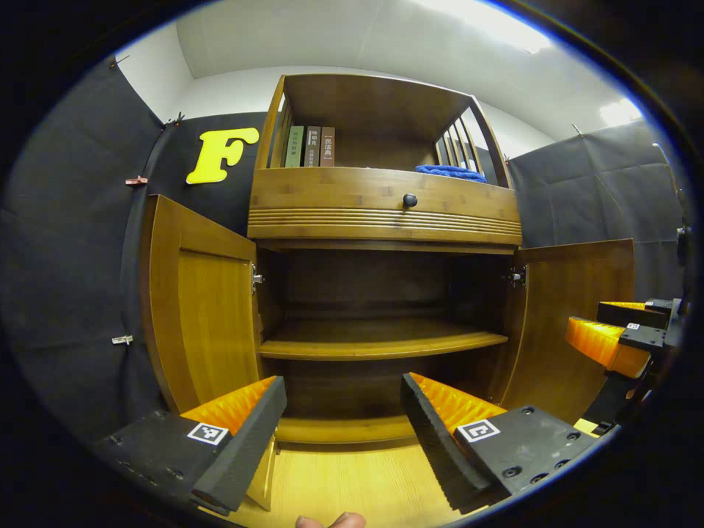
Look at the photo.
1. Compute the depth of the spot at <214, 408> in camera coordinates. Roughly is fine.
Estimated at 8 cm.
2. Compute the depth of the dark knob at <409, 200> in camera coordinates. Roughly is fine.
Estimated at 38 cm.
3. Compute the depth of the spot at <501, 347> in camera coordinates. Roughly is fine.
Estimated at 44 cm.
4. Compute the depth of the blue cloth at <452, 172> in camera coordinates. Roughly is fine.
Estimated at 50 cm.
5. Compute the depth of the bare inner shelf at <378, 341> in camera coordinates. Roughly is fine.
Estimated at 47 cm.
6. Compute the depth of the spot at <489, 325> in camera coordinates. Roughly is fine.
Estimated at 50 cm.
